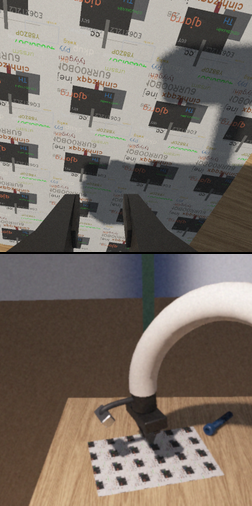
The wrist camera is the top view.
Find the gripper displacement, left-right and up-down in the camera view, that aligns it with the sheet of paper. I need it in millimetres.

Right by 12 millimetres / up by 32 millimetres.

Work out how far the sheet of paper is from the camera's viewpoint. I need it in millimetres.

152 millimetres.

